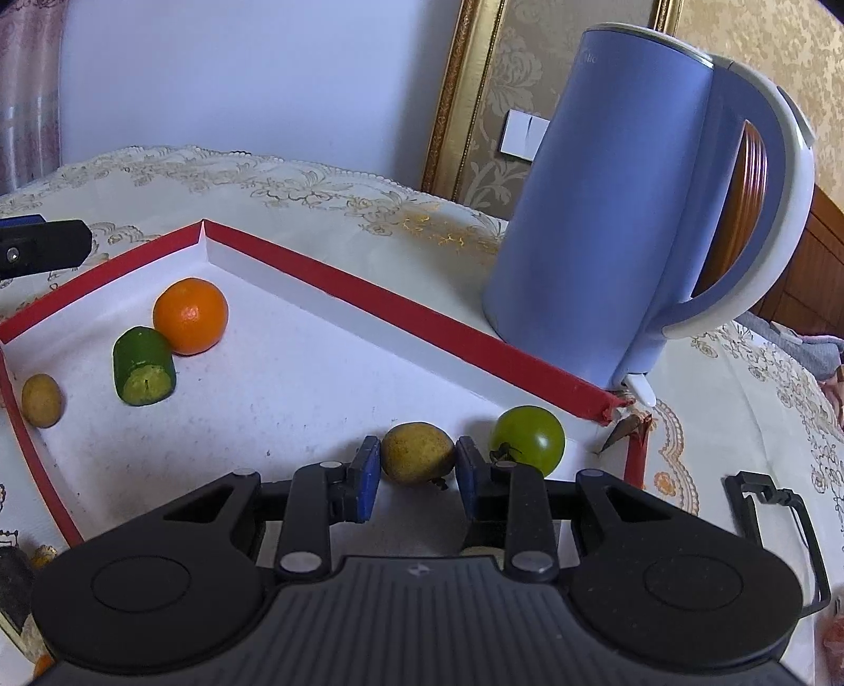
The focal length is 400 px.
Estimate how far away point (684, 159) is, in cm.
15.9
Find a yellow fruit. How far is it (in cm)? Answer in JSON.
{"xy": [417, 453], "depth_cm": 13.0}
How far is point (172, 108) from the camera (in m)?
0.727
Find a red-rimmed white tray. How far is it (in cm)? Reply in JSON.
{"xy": [323, 358], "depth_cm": 21.6}
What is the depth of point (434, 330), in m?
0.212
